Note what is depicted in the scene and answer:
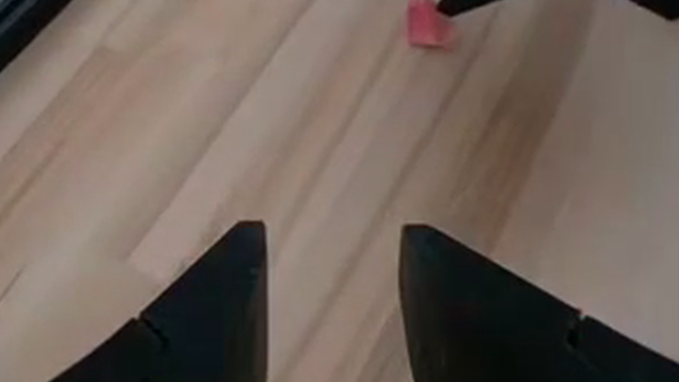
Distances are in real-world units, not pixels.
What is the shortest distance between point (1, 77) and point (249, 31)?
13.9 centimetres

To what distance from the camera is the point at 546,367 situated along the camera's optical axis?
0.068 metres

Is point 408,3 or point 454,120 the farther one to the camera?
point 408,3

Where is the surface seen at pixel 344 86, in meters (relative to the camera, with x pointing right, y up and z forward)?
(0.001, 0.055, 0.387)

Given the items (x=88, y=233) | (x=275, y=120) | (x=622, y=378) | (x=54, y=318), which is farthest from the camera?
(x=275, y=120)

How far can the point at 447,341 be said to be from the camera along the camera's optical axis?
88mm

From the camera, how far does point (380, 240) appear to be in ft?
1.113

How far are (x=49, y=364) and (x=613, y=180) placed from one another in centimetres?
26.3

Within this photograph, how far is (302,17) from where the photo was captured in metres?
0.414

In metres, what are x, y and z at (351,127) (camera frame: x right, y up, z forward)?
(0.005, 0.032, 0.373)

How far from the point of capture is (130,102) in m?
0.379

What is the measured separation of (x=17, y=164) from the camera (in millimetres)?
357

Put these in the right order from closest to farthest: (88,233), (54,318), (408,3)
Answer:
(54,318) < (88,233) < (408,3)

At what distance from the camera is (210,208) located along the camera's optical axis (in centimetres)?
34.6

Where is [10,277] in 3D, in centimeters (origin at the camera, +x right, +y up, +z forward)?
(-14.8, -3.9, 32.5)

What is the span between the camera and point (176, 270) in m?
0.329

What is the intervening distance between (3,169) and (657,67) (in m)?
0.335

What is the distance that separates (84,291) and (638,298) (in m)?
0.236

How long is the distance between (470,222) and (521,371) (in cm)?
27.9

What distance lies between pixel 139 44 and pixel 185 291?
0.347 m

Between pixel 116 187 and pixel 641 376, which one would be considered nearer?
pixel 641 376

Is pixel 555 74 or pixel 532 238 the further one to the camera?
pixel 555 74

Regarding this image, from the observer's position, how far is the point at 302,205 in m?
0.348
